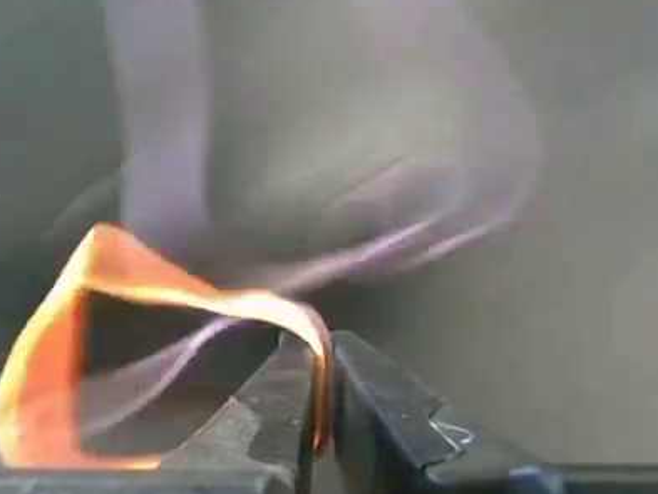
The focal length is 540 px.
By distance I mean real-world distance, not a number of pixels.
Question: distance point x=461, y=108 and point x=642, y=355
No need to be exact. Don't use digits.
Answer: eight centimetres

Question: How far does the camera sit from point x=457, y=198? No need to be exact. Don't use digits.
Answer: thirteen centimetres

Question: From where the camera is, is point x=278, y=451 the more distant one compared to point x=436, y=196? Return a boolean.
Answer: false

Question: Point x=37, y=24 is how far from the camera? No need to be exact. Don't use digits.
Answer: eleven centimetres

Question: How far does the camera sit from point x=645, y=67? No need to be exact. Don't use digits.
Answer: fourteen centimetres

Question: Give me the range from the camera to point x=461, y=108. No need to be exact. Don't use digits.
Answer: thirteen centimetres

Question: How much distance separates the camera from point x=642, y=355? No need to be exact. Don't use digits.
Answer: fifteen centimetres

